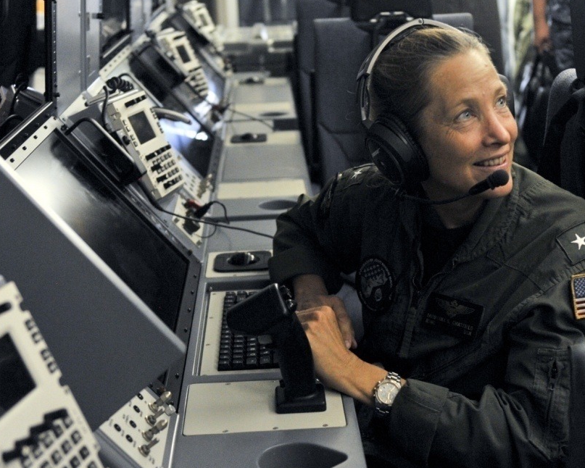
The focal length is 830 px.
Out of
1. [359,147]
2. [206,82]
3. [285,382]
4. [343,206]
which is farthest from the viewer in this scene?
[206,82]

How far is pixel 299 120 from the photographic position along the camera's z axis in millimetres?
3819

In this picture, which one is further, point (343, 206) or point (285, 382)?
point (343, 206)

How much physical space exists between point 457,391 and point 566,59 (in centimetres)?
220

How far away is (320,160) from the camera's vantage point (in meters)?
2.89

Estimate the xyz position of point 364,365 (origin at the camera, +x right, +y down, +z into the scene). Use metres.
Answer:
(0.11, 0.20, 1.28)

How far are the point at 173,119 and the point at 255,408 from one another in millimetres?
1422

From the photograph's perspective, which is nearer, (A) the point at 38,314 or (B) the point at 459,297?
(A) the point at 38,314

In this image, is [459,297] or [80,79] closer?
[459,297]

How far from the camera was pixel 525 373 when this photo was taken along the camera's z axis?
47.7 inches

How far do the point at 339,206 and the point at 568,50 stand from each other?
1923mm

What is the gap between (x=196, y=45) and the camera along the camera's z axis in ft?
14.1

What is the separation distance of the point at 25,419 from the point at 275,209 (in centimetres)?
143

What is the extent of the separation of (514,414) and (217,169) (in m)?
1.56

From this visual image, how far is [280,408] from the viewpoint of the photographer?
1184mm

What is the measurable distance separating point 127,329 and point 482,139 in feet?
2.36

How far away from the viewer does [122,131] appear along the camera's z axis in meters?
1.89

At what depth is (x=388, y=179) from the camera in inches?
56.3

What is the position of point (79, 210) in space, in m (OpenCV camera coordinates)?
(-0.38, -0.04, 1.47)

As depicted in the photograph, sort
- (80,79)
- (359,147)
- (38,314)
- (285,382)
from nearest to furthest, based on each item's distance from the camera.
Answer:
(38,314) → (285,382) → (80,79) → (359,147)

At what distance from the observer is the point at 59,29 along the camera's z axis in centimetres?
179

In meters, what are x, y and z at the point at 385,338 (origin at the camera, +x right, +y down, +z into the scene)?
(0.16, 0.18, 1.46)

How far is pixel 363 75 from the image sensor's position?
142 cm
